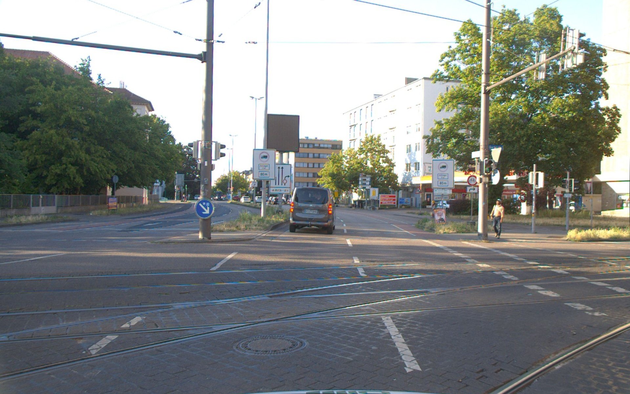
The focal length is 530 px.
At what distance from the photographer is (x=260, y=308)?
7.50 meters

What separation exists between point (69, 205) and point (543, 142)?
1398 inches

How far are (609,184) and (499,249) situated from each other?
148ft

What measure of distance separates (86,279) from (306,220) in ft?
40.4

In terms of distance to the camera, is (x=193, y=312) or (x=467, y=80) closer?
(x=193, y=312)

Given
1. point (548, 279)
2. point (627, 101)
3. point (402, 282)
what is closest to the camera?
point (402, 282)

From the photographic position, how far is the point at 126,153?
44.7m

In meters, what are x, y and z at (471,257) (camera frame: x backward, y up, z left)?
(-14.85, -1.70, -4.23)

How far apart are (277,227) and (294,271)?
14.0 metres

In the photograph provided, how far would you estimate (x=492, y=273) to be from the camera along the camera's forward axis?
1166 centimetres

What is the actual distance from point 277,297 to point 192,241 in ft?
33.1

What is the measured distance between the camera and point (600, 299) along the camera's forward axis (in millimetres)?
8721

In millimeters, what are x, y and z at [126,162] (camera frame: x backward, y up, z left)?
(-47773, 2706, 17446)

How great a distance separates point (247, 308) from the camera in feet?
24.6

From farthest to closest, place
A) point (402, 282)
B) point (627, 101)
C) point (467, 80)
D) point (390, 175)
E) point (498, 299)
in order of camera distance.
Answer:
point (390, 175)
point (627, 101)
point (467, 80)
point (402, 282)
point (498, 299)

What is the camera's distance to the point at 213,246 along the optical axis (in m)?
16.1

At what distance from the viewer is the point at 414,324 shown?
676cm

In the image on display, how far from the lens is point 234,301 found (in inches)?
317

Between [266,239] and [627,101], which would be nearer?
[266,239]

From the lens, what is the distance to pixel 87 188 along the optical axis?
156 ft

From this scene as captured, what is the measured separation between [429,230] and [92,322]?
24.4 meters

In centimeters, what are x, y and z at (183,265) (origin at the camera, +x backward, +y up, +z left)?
(-1205, -154, 310)

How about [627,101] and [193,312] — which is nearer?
[193,312]
